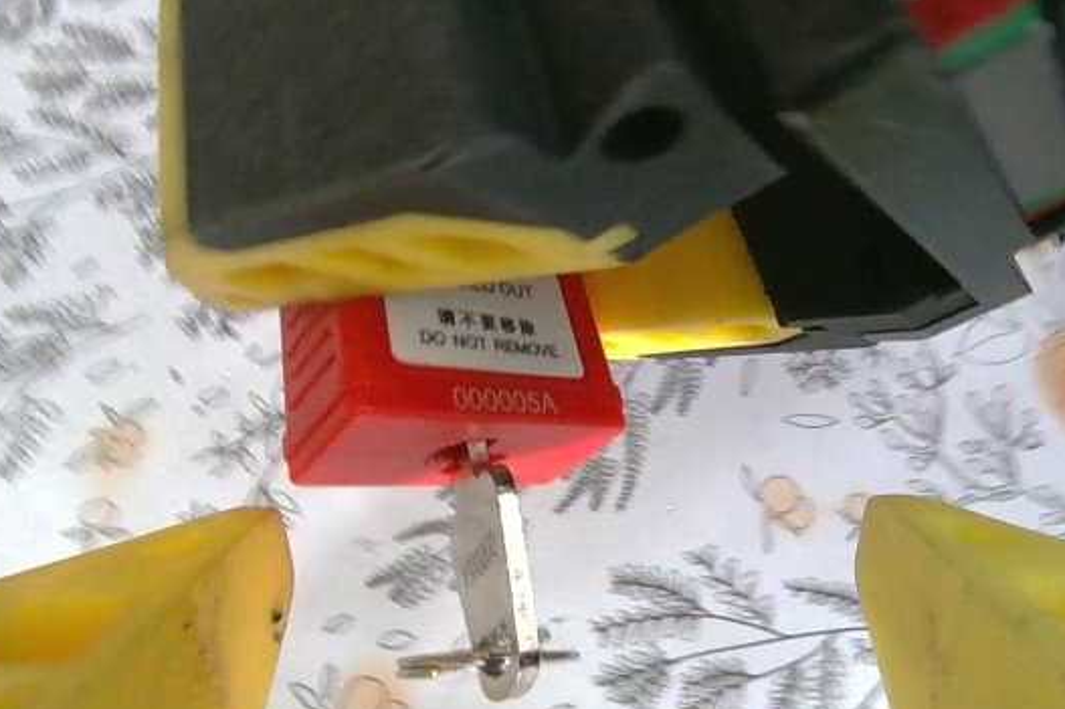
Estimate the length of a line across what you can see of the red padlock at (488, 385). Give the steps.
Physical span ≈ 4.0 cm
Opposite edges: (284, 405), (608, 374)
Apparent span = √((608 − 284)² + (405 − 374)²) = 325 px
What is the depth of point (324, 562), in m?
0.159
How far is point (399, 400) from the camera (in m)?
0.082
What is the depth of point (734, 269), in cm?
10.1
